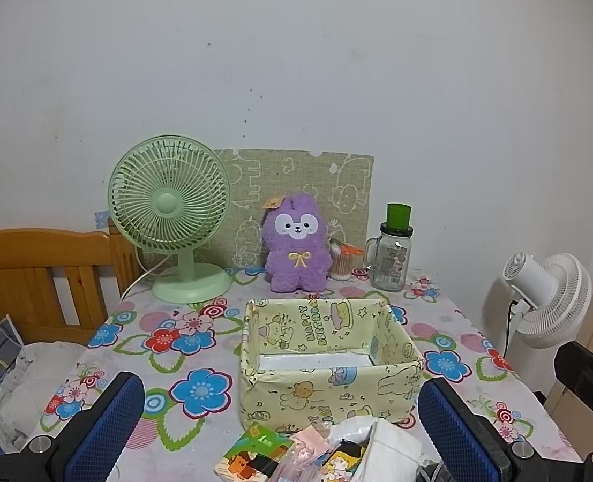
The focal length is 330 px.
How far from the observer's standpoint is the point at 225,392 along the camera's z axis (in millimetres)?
389

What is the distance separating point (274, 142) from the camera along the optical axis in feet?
2.387

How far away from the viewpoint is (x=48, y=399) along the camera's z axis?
1.336ft

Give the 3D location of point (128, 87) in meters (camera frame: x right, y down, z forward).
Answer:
(-0.383, -0.374, 0.642)

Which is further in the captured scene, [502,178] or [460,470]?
[502,178]

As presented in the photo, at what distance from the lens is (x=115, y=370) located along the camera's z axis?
40.4cm

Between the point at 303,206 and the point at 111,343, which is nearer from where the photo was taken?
the point at 111,343

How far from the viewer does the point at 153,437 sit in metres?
0.303

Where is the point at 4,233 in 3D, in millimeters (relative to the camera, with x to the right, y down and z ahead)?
(-816, -54, 659)

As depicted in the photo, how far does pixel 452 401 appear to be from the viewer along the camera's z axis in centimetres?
8.3

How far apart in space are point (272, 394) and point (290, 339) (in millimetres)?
152

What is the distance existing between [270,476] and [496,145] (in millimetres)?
921

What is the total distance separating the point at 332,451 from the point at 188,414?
18.0 centimetres

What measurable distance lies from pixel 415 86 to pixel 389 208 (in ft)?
1.084

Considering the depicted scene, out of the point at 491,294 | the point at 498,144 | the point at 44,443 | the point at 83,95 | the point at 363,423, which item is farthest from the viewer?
the point at 491,294

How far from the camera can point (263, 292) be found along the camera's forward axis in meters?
0.680

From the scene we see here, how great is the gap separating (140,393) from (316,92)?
730 millimetres

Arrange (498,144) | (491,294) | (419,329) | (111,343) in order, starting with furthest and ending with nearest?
(491,294) > (498,144) > (419,329) > (111,343)

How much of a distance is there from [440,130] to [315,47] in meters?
0.363

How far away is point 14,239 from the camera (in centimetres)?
66.9

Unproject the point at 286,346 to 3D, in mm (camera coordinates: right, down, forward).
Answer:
(-14, 150, 453)

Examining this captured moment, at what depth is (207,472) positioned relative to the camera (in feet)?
0.881

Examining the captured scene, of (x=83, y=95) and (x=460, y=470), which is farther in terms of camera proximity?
(x=83, y=95)
